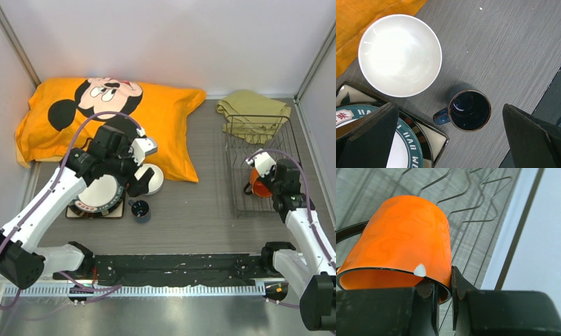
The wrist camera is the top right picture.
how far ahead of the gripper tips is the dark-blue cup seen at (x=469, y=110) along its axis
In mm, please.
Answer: 89 mm
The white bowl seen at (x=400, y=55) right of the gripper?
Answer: nope
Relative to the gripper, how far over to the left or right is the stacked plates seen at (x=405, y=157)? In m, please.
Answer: left by 0.082 m
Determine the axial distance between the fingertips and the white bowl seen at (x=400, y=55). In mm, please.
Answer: 154 mm
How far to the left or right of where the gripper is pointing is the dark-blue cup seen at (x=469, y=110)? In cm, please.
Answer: right by 3.1 cm
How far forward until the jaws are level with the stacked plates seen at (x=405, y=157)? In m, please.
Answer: 0.023 m
